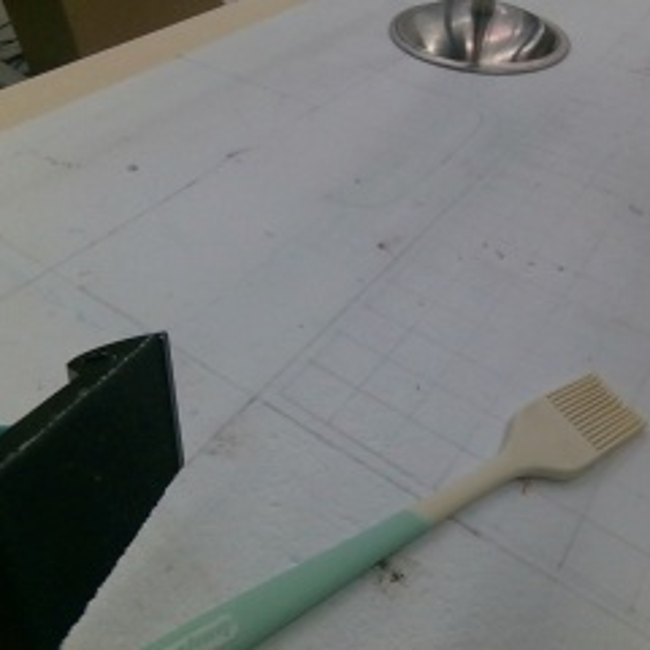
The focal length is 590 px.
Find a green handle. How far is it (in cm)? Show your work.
Position in the image: (242, 621)
Edge pixels: (282, 572), (302, 611)
Span in the image = √((302 − 282)² + (611 − 572)²) = 44 px
Real span ≈ 1.3 cm
Depth = focal length × real span / span in the image = 590 × 1.3 / 44 = 17.4 cm
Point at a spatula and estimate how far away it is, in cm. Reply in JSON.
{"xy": [570, 426], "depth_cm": 21.9}
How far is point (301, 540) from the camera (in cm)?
19.1
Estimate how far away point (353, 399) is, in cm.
23.0
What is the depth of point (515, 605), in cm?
18.1
